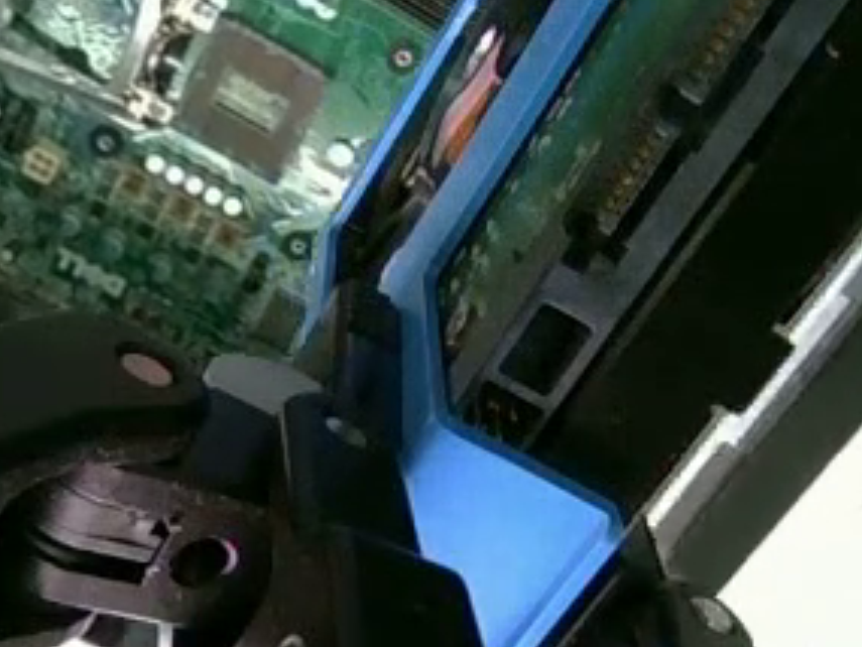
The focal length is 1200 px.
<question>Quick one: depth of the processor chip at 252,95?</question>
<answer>roughly 0.400 meters</answer>
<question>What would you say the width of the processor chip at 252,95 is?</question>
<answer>roughly 0.042 meters</answer>
